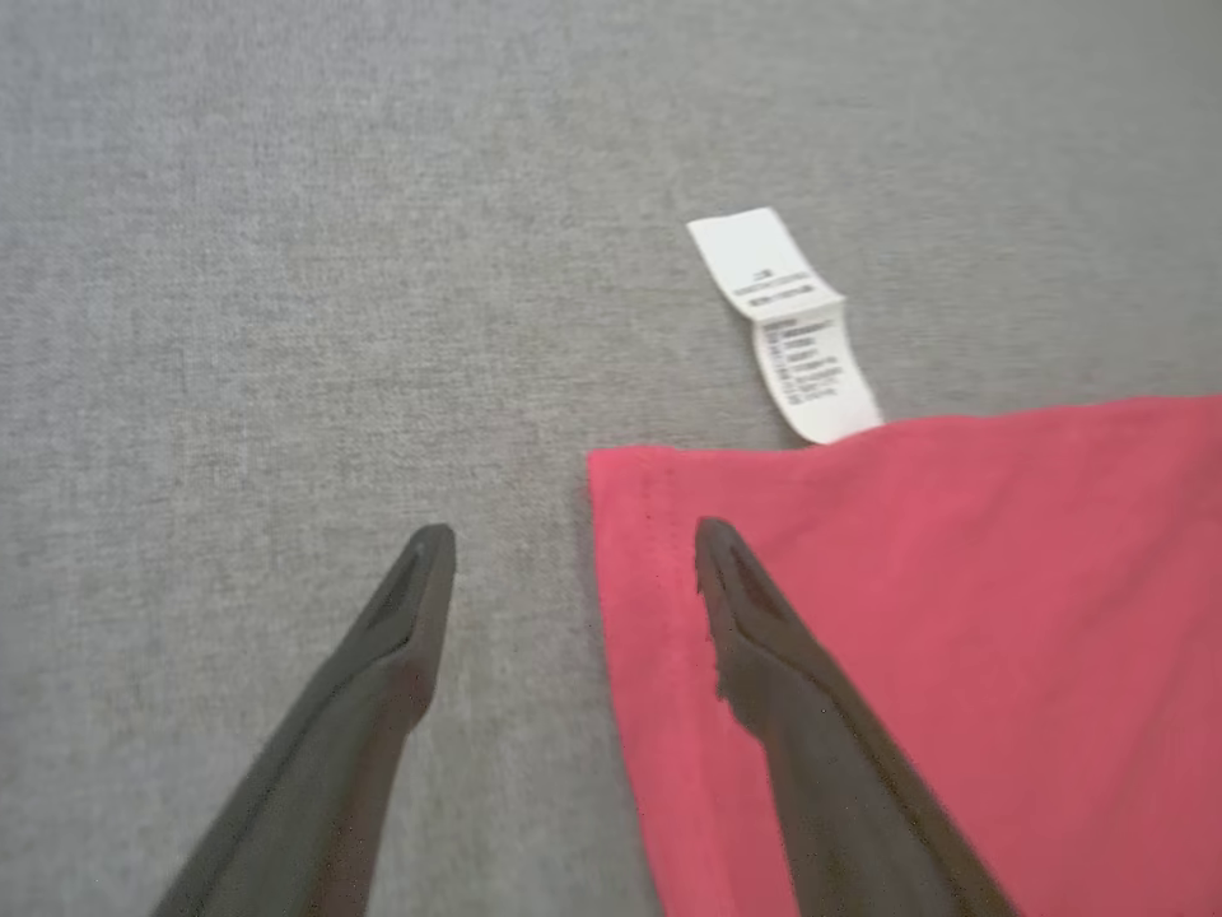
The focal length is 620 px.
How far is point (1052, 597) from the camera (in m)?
0.148
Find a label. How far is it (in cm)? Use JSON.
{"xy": [773, 288], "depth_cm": 15.3}
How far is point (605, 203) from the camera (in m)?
0.150
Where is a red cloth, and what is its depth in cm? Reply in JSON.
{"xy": [1085, 577], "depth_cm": 15.2}
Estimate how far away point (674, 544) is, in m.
0.131
